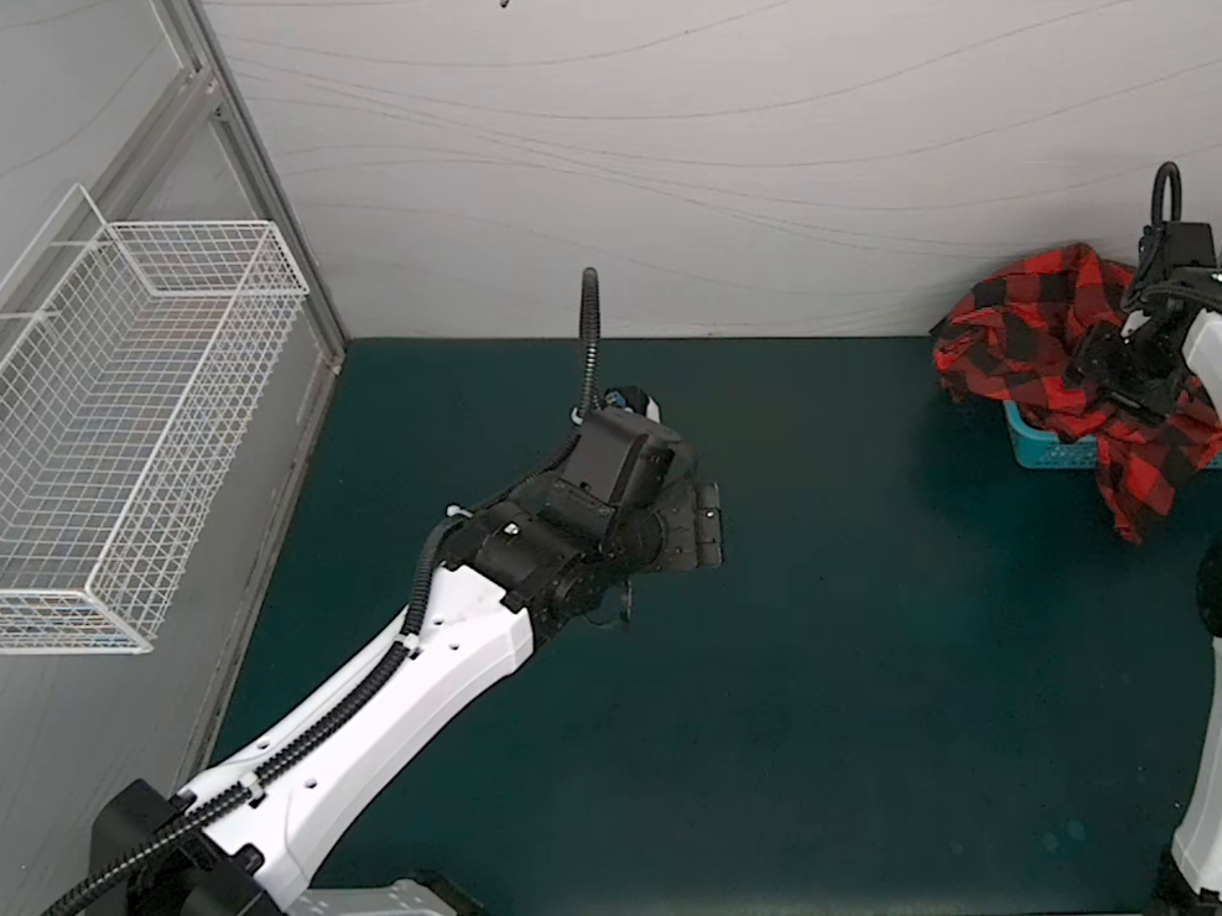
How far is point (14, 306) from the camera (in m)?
0.708
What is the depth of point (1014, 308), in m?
1.073
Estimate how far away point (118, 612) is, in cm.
57.1
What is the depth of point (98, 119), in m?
0.818
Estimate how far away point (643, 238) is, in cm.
115.7
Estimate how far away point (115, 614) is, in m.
0.570
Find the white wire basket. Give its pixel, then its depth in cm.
(16, 489), 67.4 cm
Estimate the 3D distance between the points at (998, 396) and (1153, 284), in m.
0.280
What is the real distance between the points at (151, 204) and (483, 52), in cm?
35.7
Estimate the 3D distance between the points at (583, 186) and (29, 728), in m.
0.748
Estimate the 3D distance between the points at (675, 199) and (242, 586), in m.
0.678
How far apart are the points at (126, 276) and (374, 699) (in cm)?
55.6
